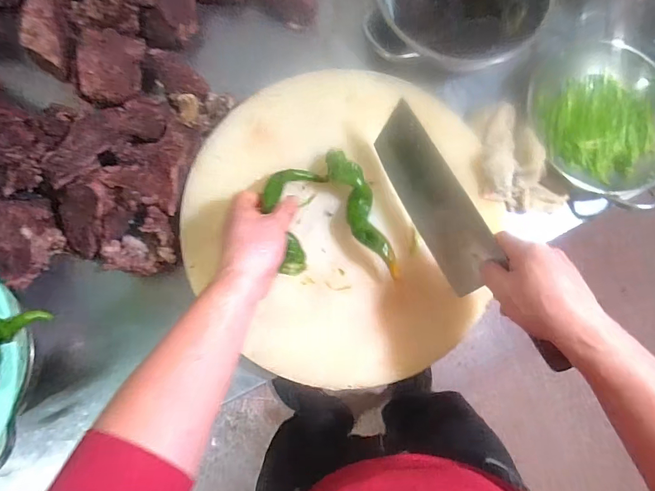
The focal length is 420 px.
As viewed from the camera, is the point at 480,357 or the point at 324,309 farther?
the point at 480,357

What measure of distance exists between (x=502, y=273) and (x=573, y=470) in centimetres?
115.8

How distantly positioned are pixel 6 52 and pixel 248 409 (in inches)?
42.12

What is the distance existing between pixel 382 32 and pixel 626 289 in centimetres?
130.1

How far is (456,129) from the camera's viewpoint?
0.564 meters

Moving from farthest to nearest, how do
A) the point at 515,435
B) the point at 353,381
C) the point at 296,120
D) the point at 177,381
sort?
the point at 515,435 > the point at 296,120 > the point at 353,381 > the point at 177,381

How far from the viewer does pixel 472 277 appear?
0.478 m

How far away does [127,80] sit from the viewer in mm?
595

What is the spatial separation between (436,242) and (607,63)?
36.9 centimetres

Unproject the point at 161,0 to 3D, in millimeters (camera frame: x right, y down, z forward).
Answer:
(-224, -333, 578)

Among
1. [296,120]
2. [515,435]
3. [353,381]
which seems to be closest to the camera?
[353,381]

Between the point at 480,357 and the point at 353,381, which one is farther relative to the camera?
the point at 480,357

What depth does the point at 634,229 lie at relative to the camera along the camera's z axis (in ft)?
4.519

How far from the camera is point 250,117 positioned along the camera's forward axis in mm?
568

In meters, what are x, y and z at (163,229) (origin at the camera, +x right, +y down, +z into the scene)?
(-0.211, -0.021, 0.551)

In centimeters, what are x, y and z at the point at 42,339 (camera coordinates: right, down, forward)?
(-35.7, 11.8, 54.3)

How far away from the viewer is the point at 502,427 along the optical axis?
50.57 inches

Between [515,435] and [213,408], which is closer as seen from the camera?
[213,408]

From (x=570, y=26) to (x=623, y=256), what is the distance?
1108 millimetres

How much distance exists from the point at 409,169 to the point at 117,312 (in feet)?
1.482

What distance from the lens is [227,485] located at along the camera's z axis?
4.242 ft

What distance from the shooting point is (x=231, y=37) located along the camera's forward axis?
63.9 cm

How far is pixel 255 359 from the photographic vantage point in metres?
0.512
